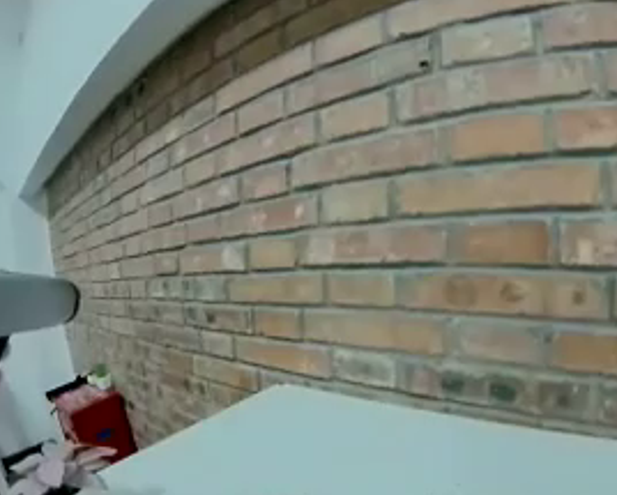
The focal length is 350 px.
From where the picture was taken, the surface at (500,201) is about 340 mm away.
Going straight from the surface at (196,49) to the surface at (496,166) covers 643 mm.
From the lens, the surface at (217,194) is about 657 mm away.
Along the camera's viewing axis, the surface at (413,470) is 271 mm out.
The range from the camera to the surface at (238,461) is 323 mm.
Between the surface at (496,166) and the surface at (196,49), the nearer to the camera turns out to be the surface at (496,166).
